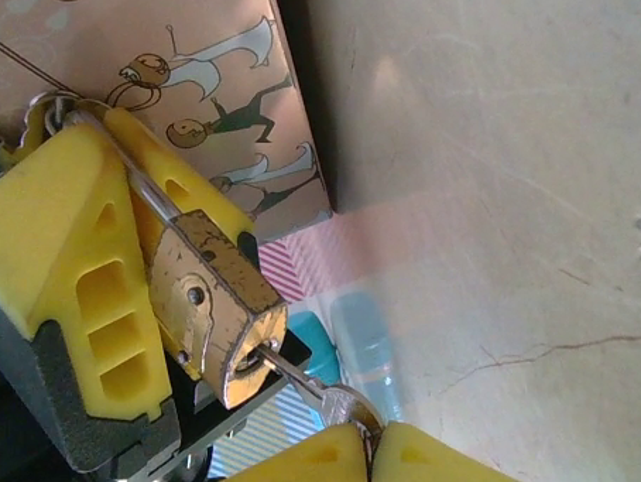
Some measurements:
ok so the bench at (592,188) and the key at (324,393), which one is further away from the camera in this shot
Tell me briefly.
=> The key is the farther one.
ok so the spot at (0,130) and the spot at (640,202), which one is further away from the camera in this shot
Tell me briefly.
=> The spot at (0,130) is the farther one.
ok so the padlock at (204,296) and the spot at (325,134), which one is further away from the camera in this shot
Tell me briefly.
=> The spot at (325,134) is the farther one.
ok so the spot at (52,388) and the spot at (298,19), which one is further away from the camera in this shot
Tell me briefly.
=> The spot at (298,19) is the farther one.
Tell me how far into the scene the spot at (597,279) sits, measured from the camera. Tell me briefly.
=> The depth is 0.07 meters.
If you measured straight from the padlock at (204,296) to the bench at (592,188) with a ruler, what would you get? Tell me briefly.
=> About 0.07 meters apart.
What's the depth to the spot at (360,428)? Tell me briefly.
=> Roughly 0.09 meters from the viewpoint.
